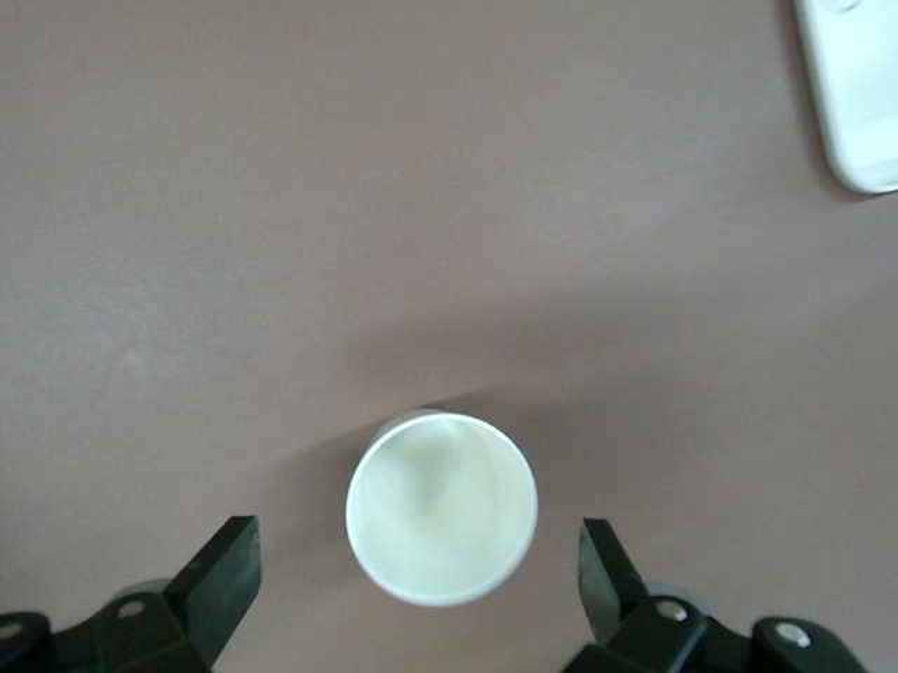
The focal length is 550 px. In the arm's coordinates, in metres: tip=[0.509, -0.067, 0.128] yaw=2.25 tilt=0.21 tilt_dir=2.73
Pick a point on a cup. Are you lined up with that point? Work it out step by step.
Cup: pixel (441, 501)
Going straight down, the gripper lands at: (390, 462)
Offset right in the picture ≈ 0.027 m
Offset up in the picture ≈ -0.022 m
Picture right, in the arm's axes = (cos(yaw), sin(yaw)) = (cos(2.25), sin(2.25)) = (-0.628, 0.778)
Picture up, in the arm's axes = (-sin(yaw), cos(yaw)) = (-0.778, -0.628)
Move = offset right · picture right + offset up · picture up = 0.027 · (-0.628, 0.778) + (-0.022) · (-0.778, -0.628) = (0.000, 0.035) m
New position = tip + move = (0.509, -0.067) + (0.000, 0.035) = (0.509, -0.032) m
Distance to move = √(0.000² + 0.035²) = 0.035 m
Lined up (within 0.02 m)? 0.035 ≥ 0.02, so no
